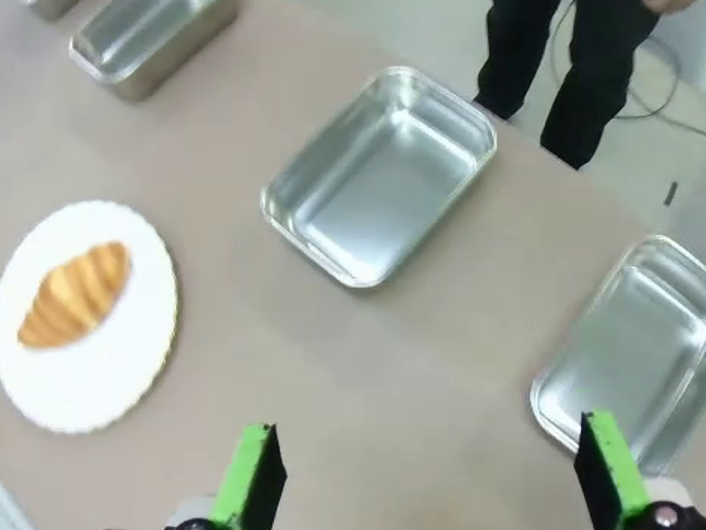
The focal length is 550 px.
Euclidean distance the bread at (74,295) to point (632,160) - 1485 millimeters
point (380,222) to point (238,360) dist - 171 millimeters
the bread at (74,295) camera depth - 442 millimeters
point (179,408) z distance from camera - 443 millimeters
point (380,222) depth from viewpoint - 473 millimeters
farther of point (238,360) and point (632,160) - Point (632,160)
